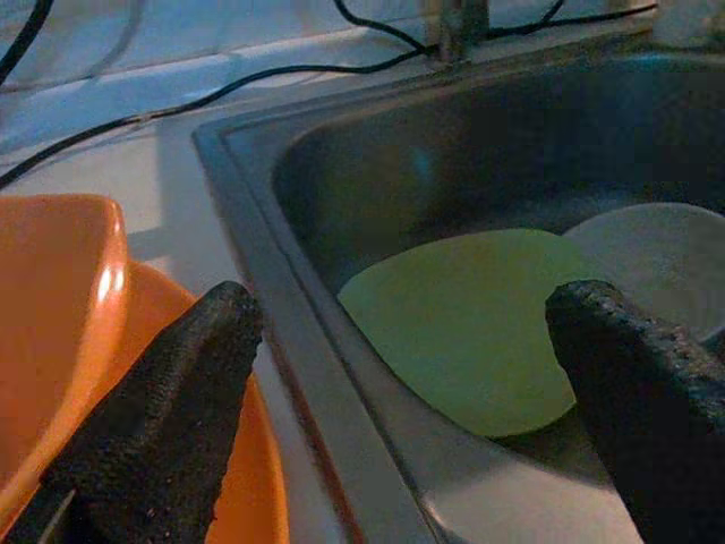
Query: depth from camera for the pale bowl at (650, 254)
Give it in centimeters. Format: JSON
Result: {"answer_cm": 38}
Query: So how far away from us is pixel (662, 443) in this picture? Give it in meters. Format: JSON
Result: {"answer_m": 0.07}
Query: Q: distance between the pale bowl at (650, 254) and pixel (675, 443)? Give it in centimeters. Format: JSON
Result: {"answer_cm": 37}
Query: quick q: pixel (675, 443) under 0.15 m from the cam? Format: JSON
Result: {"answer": true}
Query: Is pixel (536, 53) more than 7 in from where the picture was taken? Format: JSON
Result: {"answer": true}
